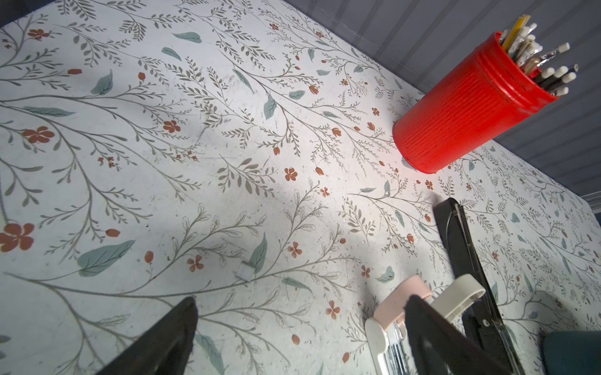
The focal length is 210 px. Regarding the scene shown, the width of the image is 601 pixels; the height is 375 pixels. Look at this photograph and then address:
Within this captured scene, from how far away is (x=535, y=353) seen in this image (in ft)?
0.907

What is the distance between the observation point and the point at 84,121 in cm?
18.1

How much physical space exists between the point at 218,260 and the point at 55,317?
3.82 inches

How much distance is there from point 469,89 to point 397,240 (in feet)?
0.623

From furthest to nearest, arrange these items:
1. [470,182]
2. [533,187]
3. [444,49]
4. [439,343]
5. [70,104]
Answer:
[533,187] → [444,49] → [470,182] → [70,104] → [439,343]

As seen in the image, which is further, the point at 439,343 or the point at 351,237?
the point at 351,237

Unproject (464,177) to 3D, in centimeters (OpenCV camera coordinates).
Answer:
(30.3, -1.7, 38.9)

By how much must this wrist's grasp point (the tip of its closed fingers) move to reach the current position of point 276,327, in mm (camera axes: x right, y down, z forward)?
(-19, 58, 81)

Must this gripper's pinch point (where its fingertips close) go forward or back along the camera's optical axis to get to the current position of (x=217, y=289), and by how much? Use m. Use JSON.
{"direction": "forward", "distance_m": 0.075}

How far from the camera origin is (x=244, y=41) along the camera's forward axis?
0.997ft

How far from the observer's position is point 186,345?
0.282 feet

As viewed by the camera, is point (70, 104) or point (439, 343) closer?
point (439, 343)

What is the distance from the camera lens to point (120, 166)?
0.178 m

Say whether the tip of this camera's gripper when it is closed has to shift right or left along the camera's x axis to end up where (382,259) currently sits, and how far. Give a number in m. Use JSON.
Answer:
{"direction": "right", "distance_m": 0.095}

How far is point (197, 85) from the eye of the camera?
242mm

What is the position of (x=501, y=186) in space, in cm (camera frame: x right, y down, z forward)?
(41.1, -0.2, 43.1)

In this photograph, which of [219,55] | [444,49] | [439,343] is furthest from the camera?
[444,49]

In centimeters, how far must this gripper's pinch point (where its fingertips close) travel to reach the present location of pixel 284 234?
11.7

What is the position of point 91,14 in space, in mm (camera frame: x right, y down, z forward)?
(-224, -173, 225)

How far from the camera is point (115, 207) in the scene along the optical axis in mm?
165

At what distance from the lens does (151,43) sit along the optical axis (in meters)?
0.240

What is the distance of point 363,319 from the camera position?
0.206m

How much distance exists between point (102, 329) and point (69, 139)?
5.56 inches

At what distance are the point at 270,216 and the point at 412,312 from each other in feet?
0.481

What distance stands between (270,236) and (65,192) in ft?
0.522

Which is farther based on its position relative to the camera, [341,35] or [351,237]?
[341,35]

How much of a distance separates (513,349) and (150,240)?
369 millimetres
